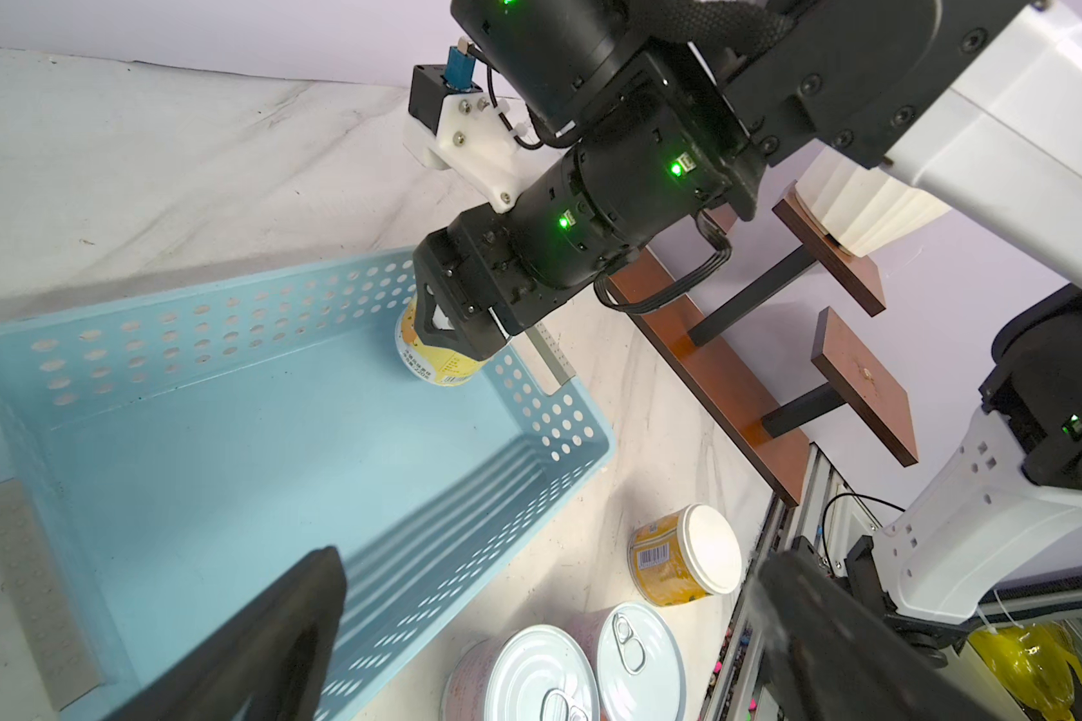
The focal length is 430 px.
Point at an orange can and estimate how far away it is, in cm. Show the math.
Location: (685, 562)
Edge pixels: (629, 566), (737, 543)
Size in pixels = √((737 - 629)² + (566 - 543)²) = 110 px
Actual size ≈ 9.6 cm
Depth = focal length × actual size / size in pixels = 430 × 9.6 / 110 = 37.5 cm
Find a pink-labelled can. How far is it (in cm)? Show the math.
Location: (522, 677)
Edge pixels: (452, 673), (592, 673)
Size in pixels = 592 - 452 = 140 px
Actual size ≈ 8.7 cm
Depth = focal length × actual size / size in pixels = 430 × 8.7 / 140 = 26.7 cm
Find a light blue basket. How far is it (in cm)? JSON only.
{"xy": [213, 427], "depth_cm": 27.4}
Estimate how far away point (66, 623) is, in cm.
15.2
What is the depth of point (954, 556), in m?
0.31
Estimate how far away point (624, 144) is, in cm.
17.6
